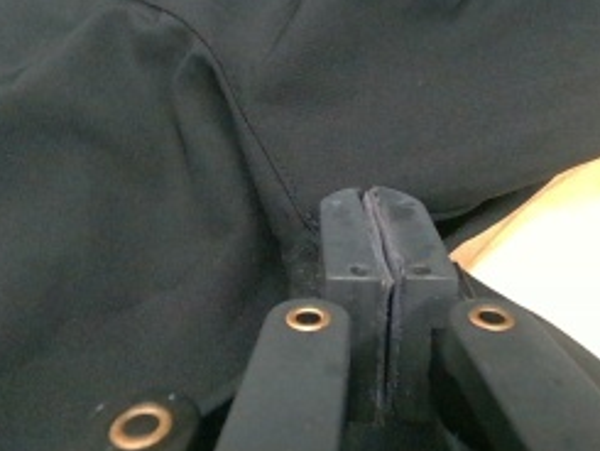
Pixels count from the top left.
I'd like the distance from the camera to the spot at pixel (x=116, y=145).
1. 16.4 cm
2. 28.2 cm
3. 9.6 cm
1

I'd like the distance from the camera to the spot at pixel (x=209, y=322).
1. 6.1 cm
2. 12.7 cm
2

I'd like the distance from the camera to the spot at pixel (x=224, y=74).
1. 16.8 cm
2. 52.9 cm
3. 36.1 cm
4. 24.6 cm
1

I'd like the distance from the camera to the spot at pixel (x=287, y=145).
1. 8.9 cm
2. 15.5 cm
2

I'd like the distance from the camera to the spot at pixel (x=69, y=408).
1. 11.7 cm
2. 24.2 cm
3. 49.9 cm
1

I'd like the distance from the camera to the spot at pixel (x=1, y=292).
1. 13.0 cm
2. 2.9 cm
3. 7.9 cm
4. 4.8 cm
1

